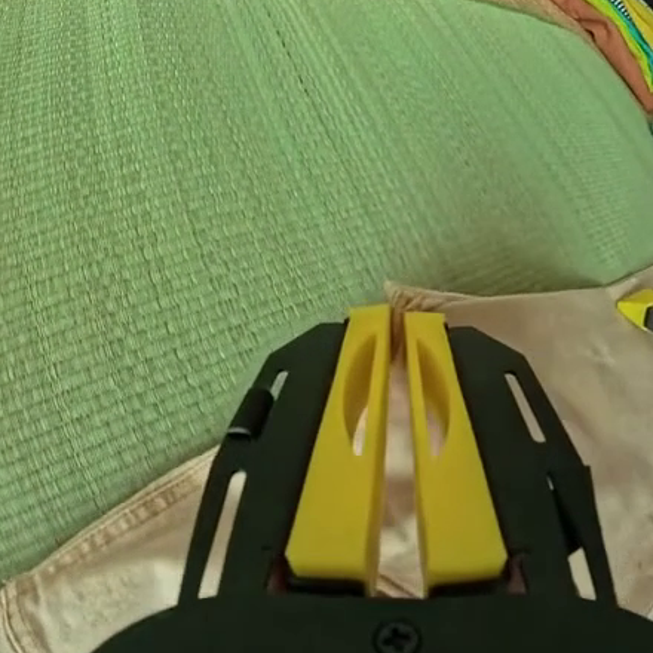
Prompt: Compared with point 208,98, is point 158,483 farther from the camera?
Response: Nope

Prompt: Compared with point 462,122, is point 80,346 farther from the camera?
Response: Nope

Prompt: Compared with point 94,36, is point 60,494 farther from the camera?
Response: Nope

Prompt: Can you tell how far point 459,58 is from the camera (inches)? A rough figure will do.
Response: Around 25 inches

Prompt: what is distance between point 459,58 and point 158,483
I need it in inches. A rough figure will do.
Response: Around 30 inches

